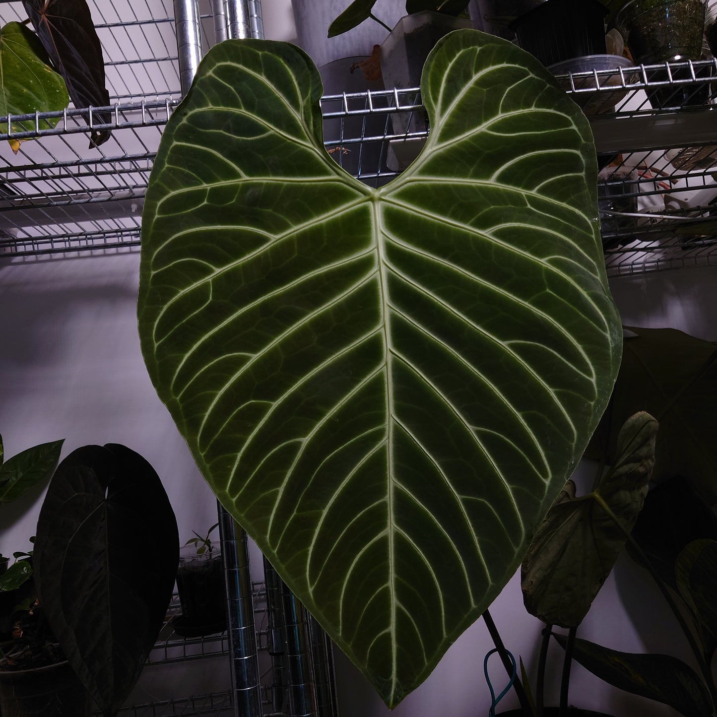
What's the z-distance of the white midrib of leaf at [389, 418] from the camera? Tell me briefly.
About 0.545 m.

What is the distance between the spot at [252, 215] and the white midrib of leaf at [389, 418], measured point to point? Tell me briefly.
Straight line: 0.178 m.

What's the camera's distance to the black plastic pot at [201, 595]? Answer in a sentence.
The depth is 0.882 m.

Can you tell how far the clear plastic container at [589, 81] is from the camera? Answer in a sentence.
It's 0.775 m away.

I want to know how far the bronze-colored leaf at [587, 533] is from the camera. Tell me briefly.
Approximately 0.771 m.

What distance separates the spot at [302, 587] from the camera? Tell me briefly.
Around 0.517 m.

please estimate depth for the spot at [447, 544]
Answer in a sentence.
It's 0.526 m away.

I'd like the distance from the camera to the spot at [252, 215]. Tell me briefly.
About 0.568 m from the camera.

